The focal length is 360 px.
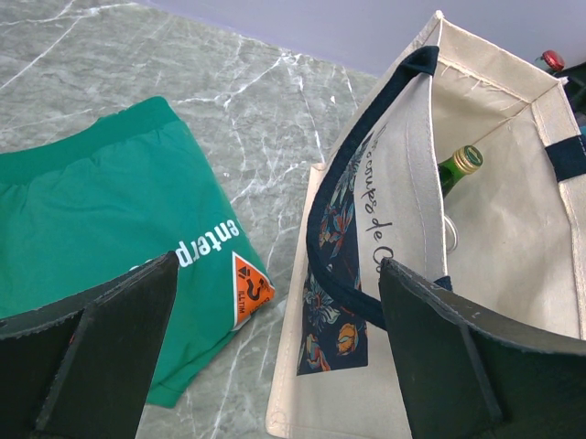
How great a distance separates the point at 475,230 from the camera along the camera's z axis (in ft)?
1.269

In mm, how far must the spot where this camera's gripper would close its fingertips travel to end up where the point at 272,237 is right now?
298

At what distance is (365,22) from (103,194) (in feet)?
1.614

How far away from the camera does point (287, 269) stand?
0.437m

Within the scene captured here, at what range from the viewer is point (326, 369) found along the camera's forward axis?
303mm

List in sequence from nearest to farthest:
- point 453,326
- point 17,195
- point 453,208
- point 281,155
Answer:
point 453,326 < point 17,195 < point 453,208 < point 281,155

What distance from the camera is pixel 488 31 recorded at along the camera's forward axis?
61.1cm

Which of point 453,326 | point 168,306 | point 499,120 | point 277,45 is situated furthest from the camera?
point 277,45

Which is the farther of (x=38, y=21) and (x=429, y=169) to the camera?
(x=38, y=21)

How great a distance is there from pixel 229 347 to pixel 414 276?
0.974 ft

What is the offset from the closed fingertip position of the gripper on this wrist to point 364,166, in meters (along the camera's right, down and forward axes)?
(0.065, -0.062, 0.140)

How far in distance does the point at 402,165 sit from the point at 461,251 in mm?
204

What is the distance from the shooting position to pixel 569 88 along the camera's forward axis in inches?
16.03

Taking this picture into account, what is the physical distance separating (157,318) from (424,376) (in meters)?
0.090

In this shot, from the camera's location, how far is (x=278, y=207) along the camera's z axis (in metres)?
0.469

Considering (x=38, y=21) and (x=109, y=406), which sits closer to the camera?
(x=109, y=406)

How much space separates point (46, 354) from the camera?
0.229 feet

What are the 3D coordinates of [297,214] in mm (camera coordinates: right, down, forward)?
(7, -10, 476)

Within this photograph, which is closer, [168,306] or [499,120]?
[168,306]

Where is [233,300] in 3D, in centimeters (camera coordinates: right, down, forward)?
(-5.7, 7.7, 34.9)

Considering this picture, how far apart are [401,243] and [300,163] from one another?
0.307m

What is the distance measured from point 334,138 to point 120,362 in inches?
19.95

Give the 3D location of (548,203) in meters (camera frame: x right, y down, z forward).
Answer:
(0.230, -0.016, 0.317)

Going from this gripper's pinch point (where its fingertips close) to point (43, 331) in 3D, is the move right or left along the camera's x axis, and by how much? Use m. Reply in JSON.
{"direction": "left", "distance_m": 0.043}

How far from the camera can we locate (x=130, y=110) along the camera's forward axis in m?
0.394

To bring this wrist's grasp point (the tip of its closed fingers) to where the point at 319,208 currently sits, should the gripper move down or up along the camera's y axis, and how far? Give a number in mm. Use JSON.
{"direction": "up", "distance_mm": 29}

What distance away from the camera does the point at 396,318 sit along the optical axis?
4.92 inches
